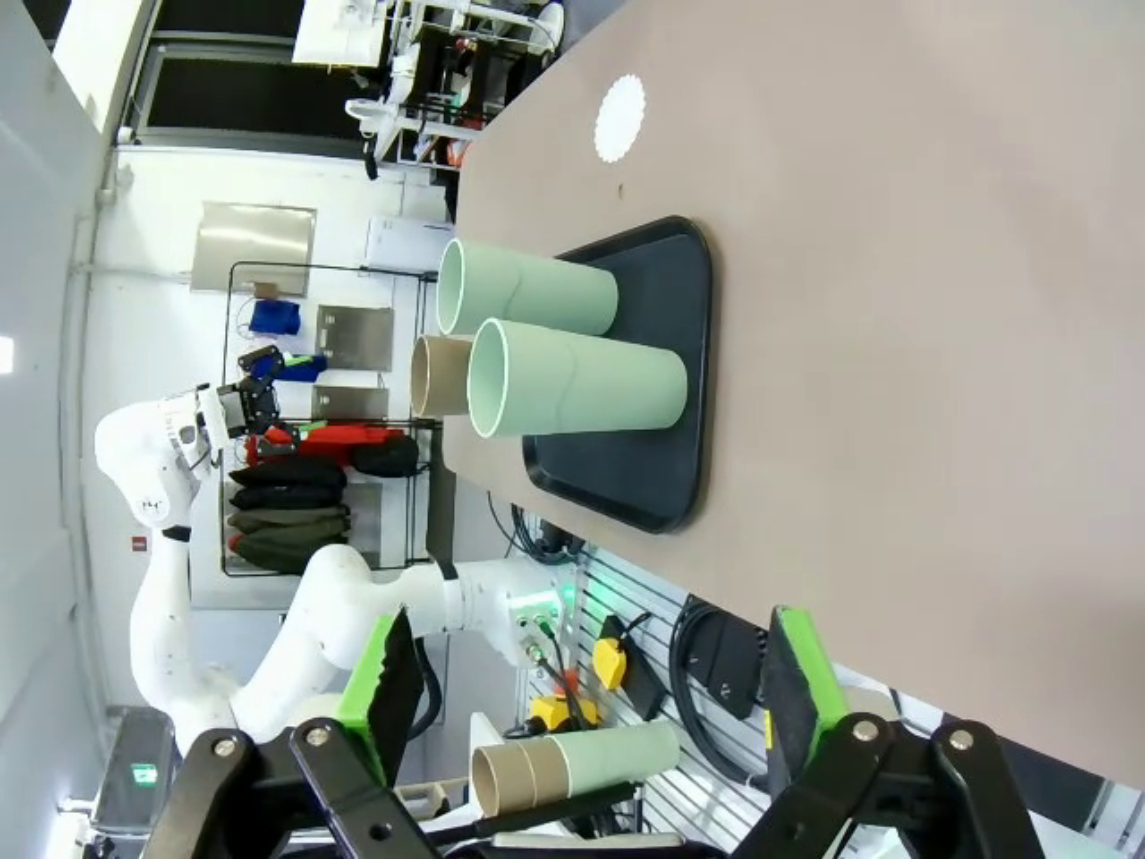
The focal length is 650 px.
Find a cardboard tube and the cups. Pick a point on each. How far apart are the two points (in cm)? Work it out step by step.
Cardboard tube: pixel (519, 775), depth ≈ 65.0 cm
Cups: pixel (582, 385), depth ≈ 46.2 cm
Offset across the image ≈ 41.1 cm
Depth offset = 65.0 - 46.2 = 18.8 cm
Distance = √(offset across the image² + depth offset²) = √(41.1² + 18.8²) = 45.2 cm
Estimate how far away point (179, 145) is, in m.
3.507
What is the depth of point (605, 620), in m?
0.905
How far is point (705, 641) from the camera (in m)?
0.693
